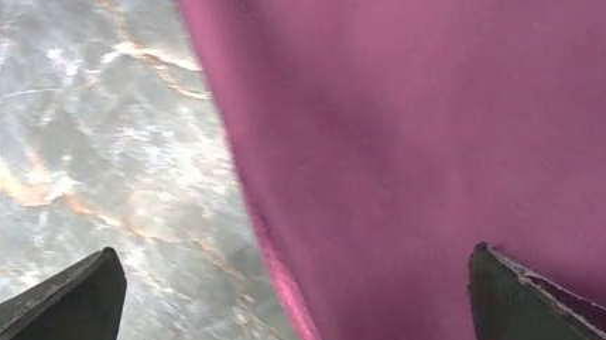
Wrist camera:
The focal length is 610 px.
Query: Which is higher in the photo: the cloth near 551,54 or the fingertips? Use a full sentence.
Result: The cloth near 551,54 is higher in the photo.
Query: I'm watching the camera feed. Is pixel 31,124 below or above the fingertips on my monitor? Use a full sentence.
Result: Pixel 31,124 appears above the fingertips in the image.
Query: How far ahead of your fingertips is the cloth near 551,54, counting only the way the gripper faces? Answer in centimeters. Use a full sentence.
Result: The cloth near 551,54 lies ahead of the gripper tips, along the gripper axis, by 4.8 cm.
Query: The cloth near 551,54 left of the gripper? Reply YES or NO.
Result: NO
